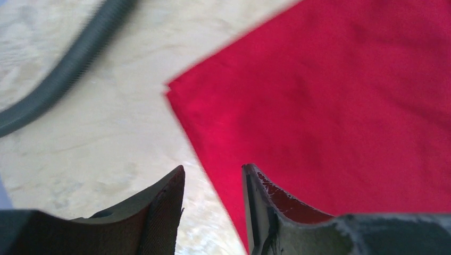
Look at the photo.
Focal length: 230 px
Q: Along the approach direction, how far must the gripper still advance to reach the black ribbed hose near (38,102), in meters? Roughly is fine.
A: 0.10 m.
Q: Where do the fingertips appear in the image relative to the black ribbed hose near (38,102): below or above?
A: Below.
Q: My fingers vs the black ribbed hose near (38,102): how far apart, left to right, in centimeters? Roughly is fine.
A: Left: 19 cm.
